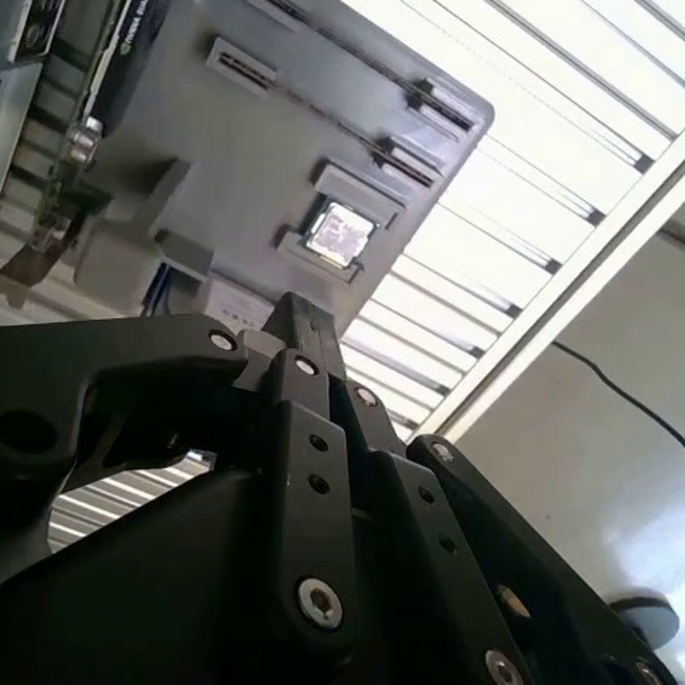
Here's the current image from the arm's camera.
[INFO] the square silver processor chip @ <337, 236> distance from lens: 347 mm
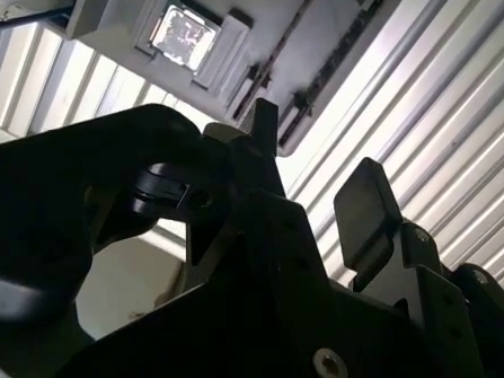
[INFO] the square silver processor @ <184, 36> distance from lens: 285 mm
